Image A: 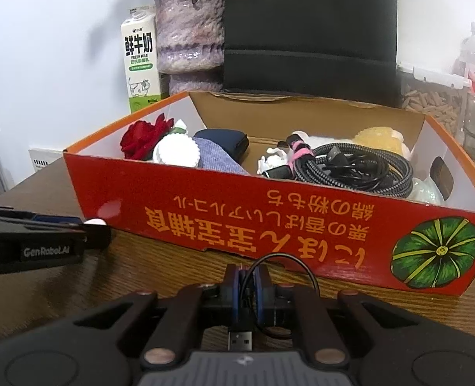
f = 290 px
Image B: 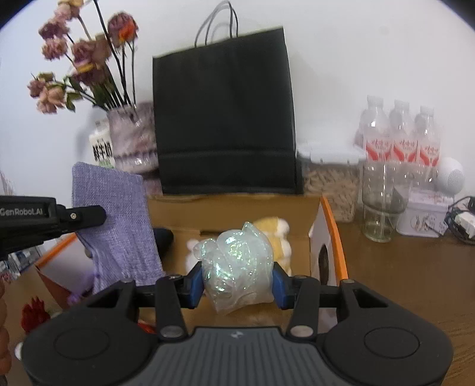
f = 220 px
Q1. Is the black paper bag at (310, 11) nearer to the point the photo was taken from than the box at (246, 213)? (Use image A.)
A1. No.

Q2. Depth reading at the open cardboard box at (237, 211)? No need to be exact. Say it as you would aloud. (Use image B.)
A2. Three hundred twenty-eight millimetres.

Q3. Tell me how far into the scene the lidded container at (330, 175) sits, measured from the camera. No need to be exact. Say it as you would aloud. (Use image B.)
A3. Three hundred twenty-two millimetres.

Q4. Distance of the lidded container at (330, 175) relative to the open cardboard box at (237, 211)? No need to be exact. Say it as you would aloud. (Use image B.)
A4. One hundred fifty-five millimetres.

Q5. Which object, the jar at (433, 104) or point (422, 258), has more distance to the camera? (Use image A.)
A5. The jar at (433, 104).

